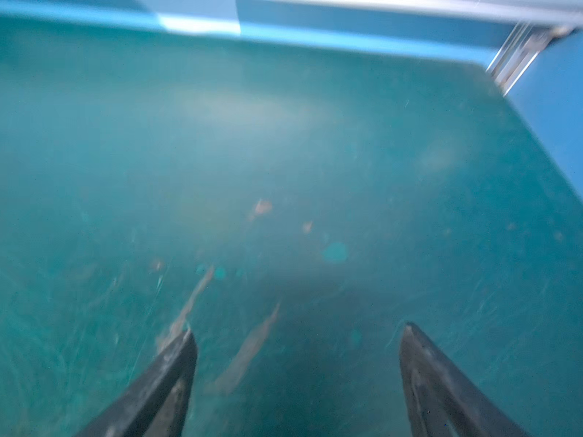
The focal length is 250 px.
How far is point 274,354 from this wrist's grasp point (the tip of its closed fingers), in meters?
0.064

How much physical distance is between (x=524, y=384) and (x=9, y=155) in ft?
1.375

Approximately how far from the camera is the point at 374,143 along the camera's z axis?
0.827ft

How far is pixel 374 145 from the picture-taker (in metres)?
0.251

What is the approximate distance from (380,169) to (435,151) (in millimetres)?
70

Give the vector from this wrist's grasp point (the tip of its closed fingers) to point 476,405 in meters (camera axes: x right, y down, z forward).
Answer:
(0.047, -0.001, -0.034)

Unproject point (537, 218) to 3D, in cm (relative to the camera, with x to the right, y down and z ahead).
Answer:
(21.5, -0.1, 21.7)

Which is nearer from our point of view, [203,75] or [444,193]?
[444,193]

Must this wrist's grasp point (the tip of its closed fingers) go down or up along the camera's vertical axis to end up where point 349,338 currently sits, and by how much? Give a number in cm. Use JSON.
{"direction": "down", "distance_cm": 2.6}

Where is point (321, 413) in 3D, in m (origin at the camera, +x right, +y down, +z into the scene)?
(0.016, 0.098, 0.140)

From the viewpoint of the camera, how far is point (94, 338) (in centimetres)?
15.0

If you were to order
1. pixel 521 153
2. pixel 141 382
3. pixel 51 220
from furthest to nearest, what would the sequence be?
pixel 521 153 > pixel 51 220 > pixel 141 382

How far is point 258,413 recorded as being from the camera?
13.8 cm

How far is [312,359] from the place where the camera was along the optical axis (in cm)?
15.2

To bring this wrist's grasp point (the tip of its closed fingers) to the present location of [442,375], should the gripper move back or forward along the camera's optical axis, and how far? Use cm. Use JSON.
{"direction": "back", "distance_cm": 2.4}

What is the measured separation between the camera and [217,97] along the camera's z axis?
275 mm

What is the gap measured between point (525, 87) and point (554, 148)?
0.115 meters

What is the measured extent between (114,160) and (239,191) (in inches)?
4.75

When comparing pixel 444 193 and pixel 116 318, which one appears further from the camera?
pixel 444 193

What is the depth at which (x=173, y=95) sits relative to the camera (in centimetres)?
27.0

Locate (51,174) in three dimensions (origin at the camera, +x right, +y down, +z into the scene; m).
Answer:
(-0.206, -0.036, 0.205)

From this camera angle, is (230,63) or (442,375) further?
(230,63)

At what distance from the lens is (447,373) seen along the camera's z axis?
73mm

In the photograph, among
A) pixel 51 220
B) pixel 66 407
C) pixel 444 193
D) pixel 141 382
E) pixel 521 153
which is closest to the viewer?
pixel 141 382

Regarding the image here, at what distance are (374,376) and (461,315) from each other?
2.90 inches

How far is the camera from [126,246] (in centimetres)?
17.9

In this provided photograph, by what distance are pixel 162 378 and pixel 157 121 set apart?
0.244 m
